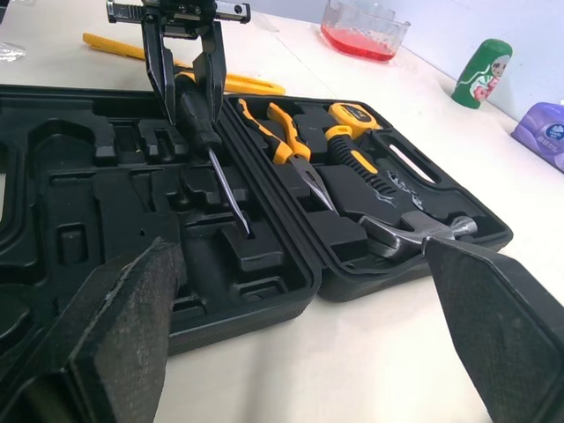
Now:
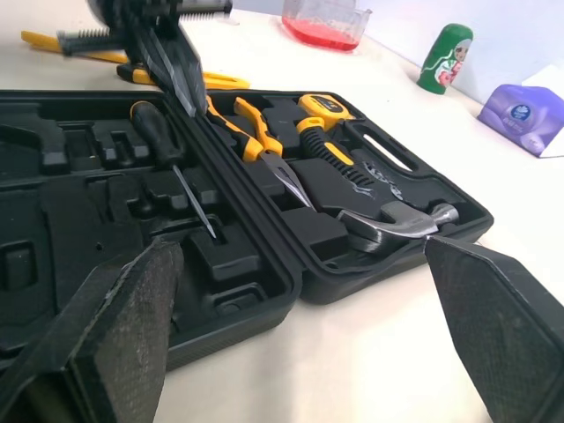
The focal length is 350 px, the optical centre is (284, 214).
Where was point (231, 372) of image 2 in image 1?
[250, 354]
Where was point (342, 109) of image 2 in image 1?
[370, 119]
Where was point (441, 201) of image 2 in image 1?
[461, 213]
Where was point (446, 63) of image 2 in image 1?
[482, 78]
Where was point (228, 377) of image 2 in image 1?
[248, 358]
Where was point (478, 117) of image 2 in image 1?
[511, 134]
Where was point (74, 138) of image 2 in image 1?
[121, 133]
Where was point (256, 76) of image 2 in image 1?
[290, 83]
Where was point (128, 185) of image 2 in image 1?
[168, 179]
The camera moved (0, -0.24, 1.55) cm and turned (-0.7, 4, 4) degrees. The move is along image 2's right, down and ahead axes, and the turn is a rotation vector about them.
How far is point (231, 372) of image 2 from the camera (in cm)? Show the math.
Match in image 1: (250, 354)
Lens distortion: small
With the camera's turn undone = (250, 354) rotated by (0.7, -4, -4) degrees = (235, 353)
Shift in y = 353 - 372 = -19 px
Pixels from centre = 353 - 214 = 139 px
Depth = (focal length * move down - pixels from centre * move ahead) / shift = (350 * (-0.24) - 139 * 1.55) / (-19) = (-84 - 215.45) / (-19) = -299.45 / (-19) = 15.8 cm
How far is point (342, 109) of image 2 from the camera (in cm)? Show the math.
Match in image 1: (370, 119)
Lens distortion: small
With the camera's turn undone = (370, 119) rotated by (0.7, -4, -4) degrees = (338, 111)
Shift in x = 338 - 342 = -4 px, too small to triangulate
Depth by eye: about 36.5 cm
